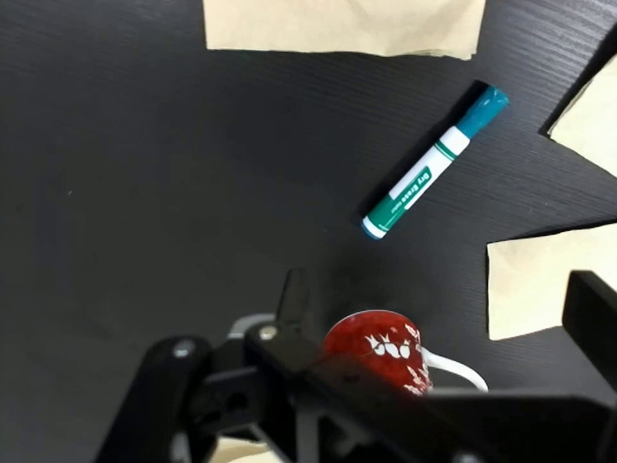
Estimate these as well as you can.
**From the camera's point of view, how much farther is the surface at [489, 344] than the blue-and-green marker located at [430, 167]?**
11.6 cm

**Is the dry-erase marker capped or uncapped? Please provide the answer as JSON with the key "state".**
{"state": "capped"}

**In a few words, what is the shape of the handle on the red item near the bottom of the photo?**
A curved loop

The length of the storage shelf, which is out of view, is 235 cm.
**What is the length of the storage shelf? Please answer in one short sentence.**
The storage shelf is 235 cm long.

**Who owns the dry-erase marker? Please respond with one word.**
Unknown

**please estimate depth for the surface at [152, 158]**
33.6 cm

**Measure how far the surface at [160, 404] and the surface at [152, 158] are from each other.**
26.9 cm

